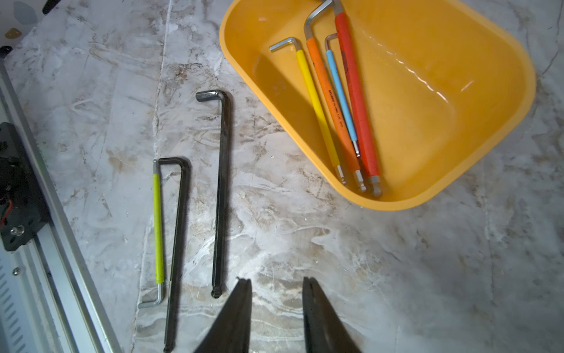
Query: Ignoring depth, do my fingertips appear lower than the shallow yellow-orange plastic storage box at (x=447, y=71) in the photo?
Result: yes
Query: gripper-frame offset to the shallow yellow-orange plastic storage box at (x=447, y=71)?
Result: 0.166 m right; 0.086 m up; 0.156 m forward
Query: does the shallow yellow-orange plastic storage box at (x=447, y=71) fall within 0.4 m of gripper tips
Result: yes
